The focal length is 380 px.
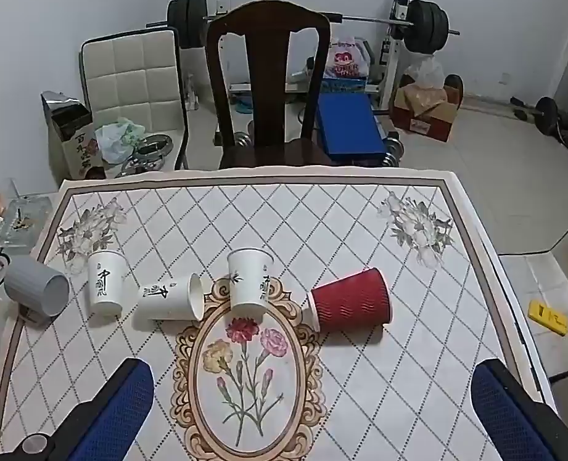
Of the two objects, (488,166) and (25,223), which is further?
(488,166)

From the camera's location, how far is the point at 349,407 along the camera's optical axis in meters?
0.479

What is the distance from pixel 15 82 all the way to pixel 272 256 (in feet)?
3.125

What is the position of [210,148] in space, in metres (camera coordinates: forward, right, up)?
(2.082, -0.414, 0.463)

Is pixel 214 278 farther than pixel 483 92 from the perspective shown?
No

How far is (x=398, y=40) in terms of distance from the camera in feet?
6.472

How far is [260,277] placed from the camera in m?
0.559

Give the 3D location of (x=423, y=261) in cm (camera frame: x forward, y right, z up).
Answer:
(65.2, 25.0, -5.3)

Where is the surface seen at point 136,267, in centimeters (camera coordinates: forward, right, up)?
(63.8, -26.2, -6.2)

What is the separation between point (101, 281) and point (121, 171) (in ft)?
2.774

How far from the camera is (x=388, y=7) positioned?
6.624 ft

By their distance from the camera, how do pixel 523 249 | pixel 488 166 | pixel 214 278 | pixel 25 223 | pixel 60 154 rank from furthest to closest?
pixel 488 166, pixel 523 249, pixel 60 154, pixel 25 223, pixel 214 278

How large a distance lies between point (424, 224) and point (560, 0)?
2.626 m

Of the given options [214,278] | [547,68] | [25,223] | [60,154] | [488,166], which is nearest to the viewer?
[214,278]

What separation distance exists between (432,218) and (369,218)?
0.134 meters

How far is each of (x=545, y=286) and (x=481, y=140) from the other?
1.615 meters

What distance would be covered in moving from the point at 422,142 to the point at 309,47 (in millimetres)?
908

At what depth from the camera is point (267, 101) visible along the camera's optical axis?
4.284 feet

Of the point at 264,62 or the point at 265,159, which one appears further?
the point at 265,159

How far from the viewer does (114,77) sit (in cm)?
131.3

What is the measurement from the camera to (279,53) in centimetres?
120.5

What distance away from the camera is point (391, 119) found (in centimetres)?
227.3

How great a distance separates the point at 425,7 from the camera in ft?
5.629
